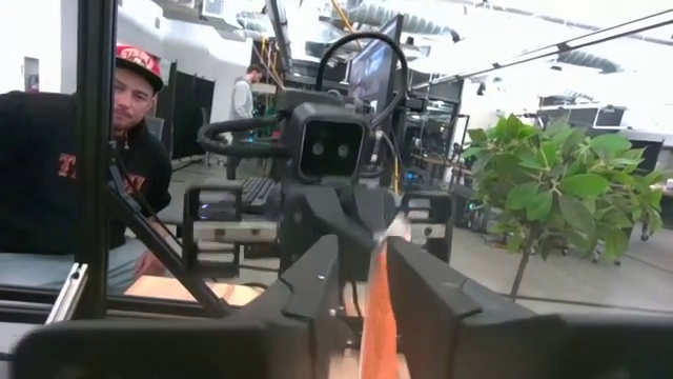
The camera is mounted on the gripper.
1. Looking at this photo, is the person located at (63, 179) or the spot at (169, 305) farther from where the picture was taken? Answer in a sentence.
The farther one is the person located at (63, 179).
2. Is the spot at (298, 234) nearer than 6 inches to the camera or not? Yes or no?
No
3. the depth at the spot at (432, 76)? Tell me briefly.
About 198.8 inches.
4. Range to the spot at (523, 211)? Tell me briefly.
Approximately 16.7 inches.
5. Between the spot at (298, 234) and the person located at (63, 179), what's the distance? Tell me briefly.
Estimated: 44.9 inches.
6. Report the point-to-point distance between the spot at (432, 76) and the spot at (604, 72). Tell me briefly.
Just about 86.7 inches.
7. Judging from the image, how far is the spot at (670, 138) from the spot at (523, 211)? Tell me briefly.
About 218.7 inches, straight-line.
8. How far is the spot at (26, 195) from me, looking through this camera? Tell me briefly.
39.4 inches from the camera.
